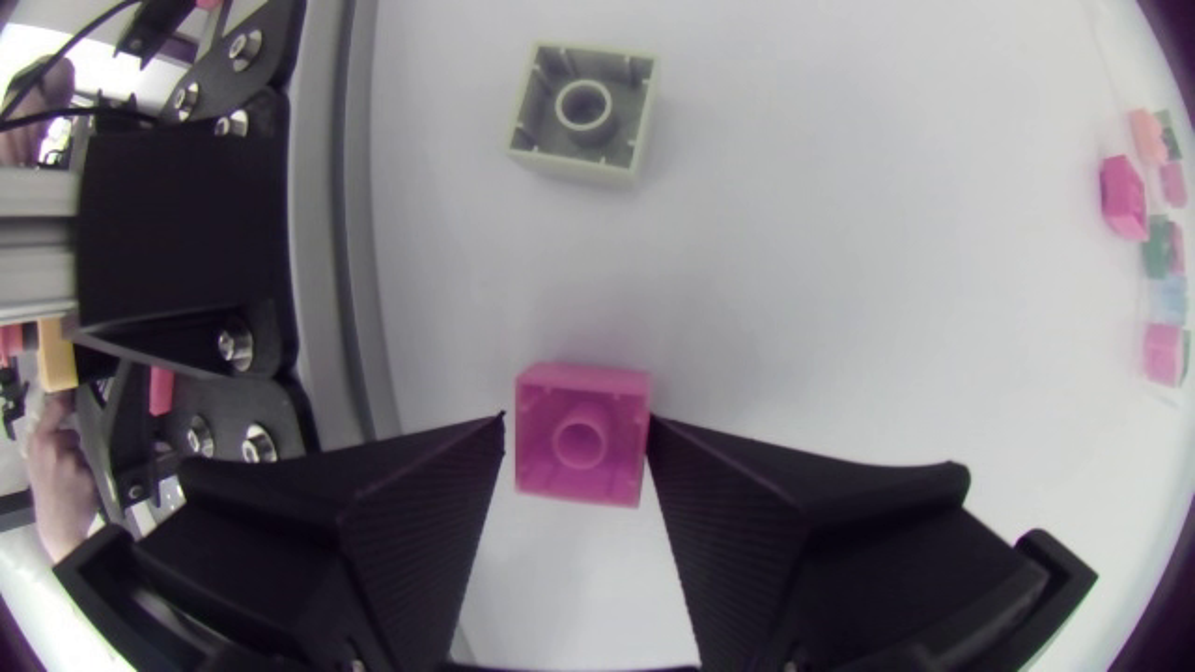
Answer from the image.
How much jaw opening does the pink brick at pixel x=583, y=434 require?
1.4 inches wide.
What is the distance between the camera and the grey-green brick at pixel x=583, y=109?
Depth: 3.8 inches.
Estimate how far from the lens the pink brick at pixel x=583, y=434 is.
The depth is 4.5 inches.
